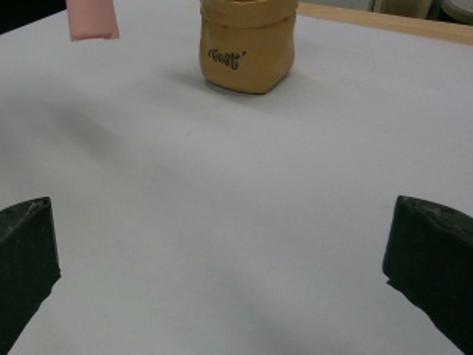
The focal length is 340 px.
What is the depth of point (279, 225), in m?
0.191
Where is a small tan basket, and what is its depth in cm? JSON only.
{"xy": [247, 27], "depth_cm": 25.5}
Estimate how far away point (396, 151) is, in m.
0.219
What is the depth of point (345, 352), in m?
0.139
